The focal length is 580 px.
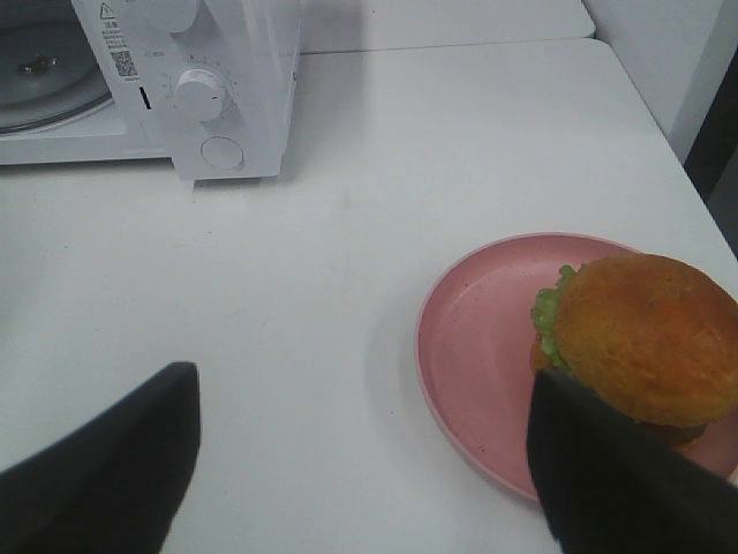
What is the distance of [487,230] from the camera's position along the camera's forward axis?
475mm

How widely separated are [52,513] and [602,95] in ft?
2.005

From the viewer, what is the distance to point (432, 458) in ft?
1.164

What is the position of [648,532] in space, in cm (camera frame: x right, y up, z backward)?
(4.0, -4.0, -8.4)

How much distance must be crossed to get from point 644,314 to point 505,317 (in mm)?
124

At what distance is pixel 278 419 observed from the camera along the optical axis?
0.379m

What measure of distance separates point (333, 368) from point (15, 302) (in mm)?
267

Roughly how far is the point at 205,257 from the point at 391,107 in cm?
24.8

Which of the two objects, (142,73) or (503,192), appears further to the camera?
(503,192)

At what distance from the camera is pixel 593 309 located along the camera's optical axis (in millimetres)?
317

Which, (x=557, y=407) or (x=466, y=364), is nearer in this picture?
(x=557, y=407)

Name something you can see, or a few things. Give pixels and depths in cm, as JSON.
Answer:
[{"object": "burger", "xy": [647, 338], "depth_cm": 29.4}, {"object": "pink plate", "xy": [472, 347], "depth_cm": 40.0}]

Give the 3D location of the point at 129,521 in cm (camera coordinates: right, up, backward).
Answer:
(-3.4, -3.8, -8.3)

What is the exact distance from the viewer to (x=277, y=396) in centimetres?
39.0

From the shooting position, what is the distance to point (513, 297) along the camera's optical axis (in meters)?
0.425

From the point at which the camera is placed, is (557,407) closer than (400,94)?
Yes

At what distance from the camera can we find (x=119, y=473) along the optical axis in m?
0.086

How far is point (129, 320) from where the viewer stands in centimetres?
44.2
